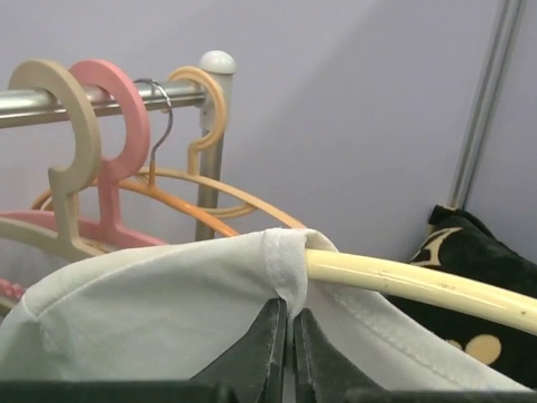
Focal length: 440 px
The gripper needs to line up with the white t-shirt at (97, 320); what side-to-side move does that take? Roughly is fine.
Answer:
Left 0.08 meters
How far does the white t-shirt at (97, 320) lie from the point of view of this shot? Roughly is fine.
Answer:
0.17 meters
